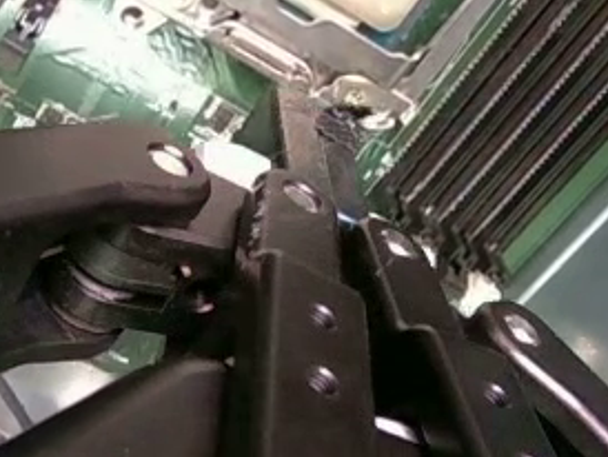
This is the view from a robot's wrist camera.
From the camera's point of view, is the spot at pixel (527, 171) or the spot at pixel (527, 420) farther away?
Looks like the spot at pixel (527, 171).
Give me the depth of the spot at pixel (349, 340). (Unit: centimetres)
9.4cm.
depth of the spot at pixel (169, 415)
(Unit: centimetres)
7.9cm, roughly.
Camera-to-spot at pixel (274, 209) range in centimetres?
Roughly 11.7cm from the viewpoint.
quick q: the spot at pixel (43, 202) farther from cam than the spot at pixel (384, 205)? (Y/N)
N
